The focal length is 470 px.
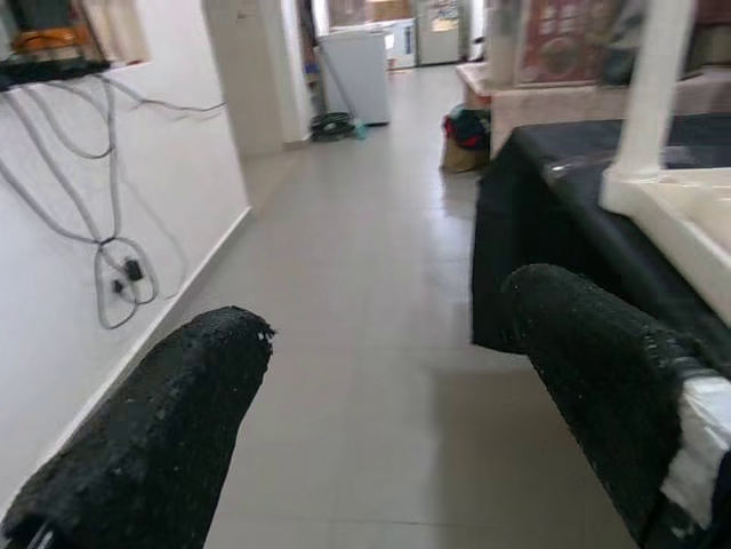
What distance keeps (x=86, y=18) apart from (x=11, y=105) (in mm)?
471

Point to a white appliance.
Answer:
(360, 69)

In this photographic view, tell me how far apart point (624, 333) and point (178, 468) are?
0.066m

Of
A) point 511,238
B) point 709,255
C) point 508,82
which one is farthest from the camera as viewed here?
point 508,82

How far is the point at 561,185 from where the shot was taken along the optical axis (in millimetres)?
581

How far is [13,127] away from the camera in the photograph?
99.1cm

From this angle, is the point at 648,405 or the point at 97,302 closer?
the point at 648,405

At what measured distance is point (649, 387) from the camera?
0.202ft

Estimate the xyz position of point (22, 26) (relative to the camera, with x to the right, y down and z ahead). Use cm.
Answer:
(-89.3, -63.2, 118.3)

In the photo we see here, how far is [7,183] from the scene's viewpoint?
98.1 centimetres

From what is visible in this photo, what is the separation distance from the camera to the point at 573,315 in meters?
0.080

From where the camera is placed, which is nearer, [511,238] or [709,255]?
[709,255]

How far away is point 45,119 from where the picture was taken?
108.1 cm

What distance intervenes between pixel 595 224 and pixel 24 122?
117.6cm

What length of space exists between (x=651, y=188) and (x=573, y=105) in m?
0.744

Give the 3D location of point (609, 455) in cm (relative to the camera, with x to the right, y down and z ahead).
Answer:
(3.7, 2.8, 7.2)

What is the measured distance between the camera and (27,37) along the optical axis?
46.69 inches

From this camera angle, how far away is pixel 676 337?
6.4 cm
